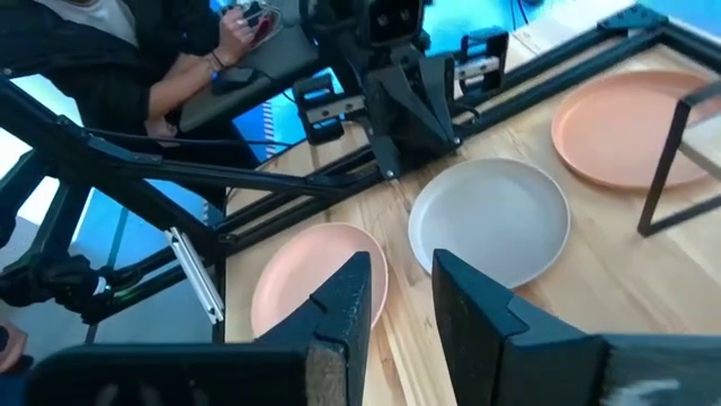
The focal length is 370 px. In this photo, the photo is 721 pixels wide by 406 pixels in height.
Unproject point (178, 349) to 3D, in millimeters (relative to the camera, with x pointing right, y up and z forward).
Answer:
(-18, -14, 35)

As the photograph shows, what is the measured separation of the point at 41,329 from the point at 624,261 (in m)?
2.934

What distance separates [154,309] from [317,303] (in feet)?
7.120

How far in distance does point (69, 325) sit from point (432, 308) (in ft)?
8.238

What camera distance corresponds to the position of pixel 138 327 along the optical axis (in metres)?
1.852

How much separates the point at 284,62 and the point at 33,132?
49.9 centimetres

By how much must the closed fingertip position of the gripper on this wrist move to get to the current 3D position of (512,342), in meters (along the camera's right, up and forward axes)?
(0.013, -0.004, -0.050)

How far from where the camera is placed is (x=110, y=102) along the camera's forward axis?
80.5cm

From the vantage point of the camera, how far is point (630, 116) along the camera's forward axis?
1.497ft

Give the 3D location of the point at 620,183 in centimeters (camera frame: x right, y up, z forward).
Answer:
(28.2, 2.4, 40.5)

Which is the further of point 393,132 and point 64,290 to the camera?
point 64,290

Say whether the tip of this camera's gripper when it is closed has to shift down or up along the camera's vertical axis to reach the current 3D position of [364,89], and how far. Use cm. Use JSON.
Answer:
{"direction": "up", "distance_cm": 11.0}

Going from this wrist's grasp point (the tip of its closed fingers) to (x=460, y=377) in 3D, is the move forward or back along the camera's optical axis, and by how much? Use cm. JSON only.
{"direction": "back", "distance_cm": 2.8}

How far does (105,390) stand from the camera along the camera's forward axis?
0.118 feet

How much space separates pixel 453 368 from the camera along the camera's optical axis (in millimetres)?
85

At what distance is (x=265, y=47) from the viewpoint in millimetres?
866

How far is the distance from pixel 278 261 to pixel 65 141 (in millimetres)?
287

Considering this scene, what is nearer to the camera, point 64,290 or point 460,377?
point 460,377

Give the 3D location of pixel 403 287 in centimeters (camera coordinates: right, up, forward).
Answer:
(4.5, -10.2, 45.0)

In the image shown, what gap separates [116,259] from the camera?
2260 mm

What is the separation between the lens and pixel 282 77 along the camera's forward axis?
78.0 cm

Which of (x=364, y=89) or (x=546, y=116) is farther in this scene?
(x=546, y=116)

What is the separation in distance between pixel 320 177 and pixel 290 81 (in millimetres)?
338

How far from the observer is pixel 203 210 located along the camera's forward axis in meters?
0.608

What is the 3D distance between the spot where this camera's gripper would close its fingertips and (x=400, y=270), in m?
0.364

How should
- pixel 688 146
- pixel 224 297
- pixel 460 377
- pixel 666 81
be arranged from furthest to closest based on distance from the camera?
pixel 224 297 → pixel 666 81 → pixel 688 146 → pixel 460 377

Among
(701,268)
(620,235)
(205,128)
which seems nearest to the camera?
(701,268)
